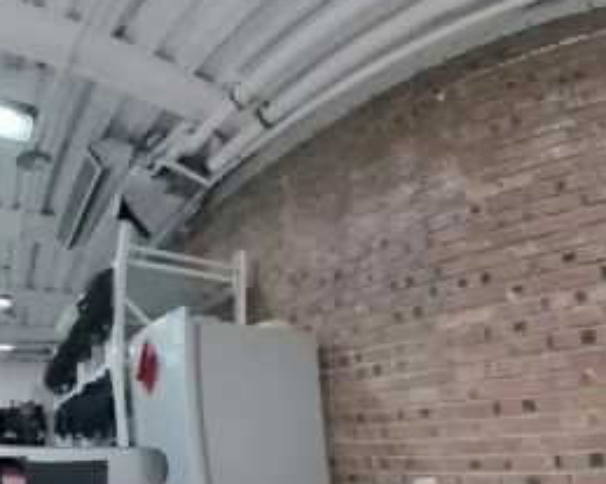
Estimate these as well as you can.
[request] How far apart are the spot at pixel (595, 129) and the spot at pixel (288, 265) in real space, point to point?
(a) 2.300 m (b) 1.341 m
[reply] (b)
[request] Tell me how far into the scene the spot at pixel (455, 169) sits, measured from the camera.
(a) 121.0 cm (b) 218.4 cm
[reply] (a)
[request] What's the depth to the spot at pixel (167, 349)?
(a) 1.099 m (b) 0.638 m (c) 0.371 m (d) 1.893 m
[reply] (a)
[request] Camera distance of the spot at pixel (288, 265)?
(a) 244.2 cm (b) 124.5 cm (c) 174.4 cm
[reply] (c)
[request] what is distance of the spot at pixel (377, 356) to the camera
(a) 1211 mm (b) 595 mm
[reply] (a)
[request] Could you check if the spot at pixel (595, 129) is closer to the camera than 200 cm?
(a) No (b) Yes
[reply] (b)
